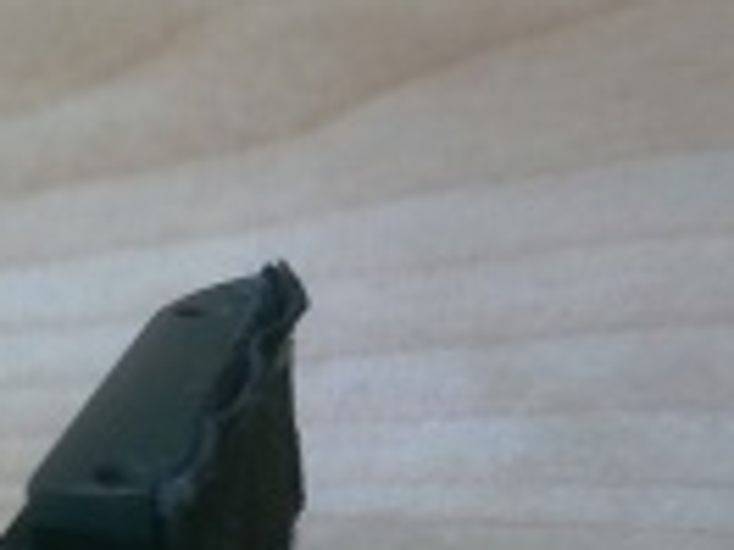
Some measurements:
[request] depth of the spot at (547, 141)
[reply] Approximately 14.5 cm.
[request] depth of the spot at (330, 86)
[reply] Approximately 15.8 cm.
[request] depth of the spot at (219, 169)
[reply] Approximately 15.7 cm.
[request] depth of the spot at (581, 402)
[reply] Approximately 13.1 cm.
[request] depth of the spot at (336, 286)
[reply] Approximately 14.5 cm.
[request] depth of the spot at (52, 197)
[reply] Approximately 16.4 cm.
